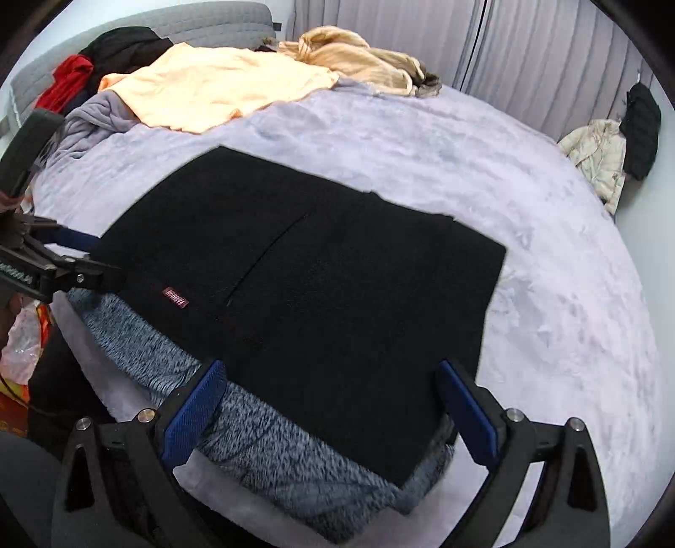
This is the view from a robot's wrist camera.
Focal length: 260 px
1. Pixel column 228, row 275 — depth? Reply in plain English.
Relative to the camera, pixel column 228, row 275 sits at a depth of 13.8cm.
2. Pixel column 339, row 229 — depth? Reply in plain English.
Relative to the camera, pixel column 339, row 229 sits at a depth of 15.7cm.
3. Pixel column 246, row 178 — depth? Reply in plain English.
Relative to the camera, pixel column 246, row 178 sits at a depth of 18.8cm.
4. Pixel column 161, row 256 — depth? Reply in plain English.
Relative to the camera, pixel column 161, row 256 sits at a depth of 14.4cm.
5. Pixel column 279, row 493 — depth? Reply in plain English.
Relative to the camera, pixel column 279, row 493 sits at a depth of 8.0cm.
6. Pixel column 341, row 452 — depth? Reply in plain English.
Relative to the camera, pixel column 341, row 452 sits at a depth of 9.0cm.
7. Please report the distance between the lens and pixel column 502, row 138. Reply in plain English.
The photo places pixel column 502, row 138 at a depth of 54.5cm.
